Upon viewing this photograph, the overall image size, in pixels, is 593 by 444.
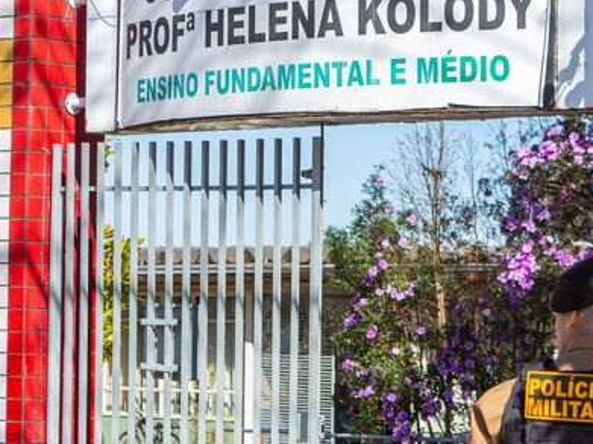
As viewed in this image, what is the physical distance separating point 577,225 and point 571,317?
10635 mm

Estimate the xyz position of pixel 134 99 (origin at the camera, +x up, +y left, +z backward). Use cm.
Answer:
(63, 83, -822)

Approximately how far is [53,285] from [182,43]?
55.0 inches

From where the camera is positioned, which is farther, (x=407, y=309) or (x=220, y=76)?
(x=407, y=309)

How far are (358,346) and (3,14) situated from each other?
912 centimetres

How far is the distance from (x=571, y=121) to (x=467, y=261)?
10.5 feet

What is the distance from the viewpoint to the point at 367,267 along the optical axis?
17.7 metres

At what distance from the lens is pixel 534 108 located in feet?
23.2

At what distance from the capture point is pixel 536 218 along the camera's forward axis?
46.6 ft

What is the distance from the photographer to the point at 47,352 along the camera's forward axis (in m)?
8.19

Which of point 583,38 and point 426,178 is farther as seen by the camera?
point 426,178

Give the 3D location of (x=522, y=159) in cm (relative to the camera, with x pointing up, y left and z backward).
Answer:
(57, -205, -1424)

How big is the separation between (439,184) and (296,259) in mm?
14489

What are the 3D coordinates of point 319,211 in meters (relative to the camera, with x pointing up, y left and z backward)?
(0.05, -0.11, -7.36)

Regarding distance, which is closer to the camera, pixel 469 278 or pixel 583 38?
pixel 583 38

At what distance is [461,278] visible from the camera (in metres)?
16.8

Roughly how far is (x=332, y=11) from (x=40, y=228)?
1942 mm

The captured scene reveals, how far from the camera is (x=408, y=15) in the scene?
734cm

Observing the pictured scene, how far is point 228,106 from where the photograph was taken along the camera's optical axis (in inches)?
308

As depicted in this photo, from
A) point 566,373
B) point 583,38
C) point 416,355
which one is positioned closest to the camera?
point 566,373

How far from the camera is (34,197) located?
8222 mm

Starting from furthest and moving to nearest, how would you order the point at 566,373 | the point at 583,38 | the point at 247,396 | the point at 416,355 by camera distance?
the point at 247,396 > the point at 416,355 > the point at 583,38 > the point at 566,373

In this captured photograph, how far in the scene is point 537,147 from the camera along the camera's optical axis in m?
14.2
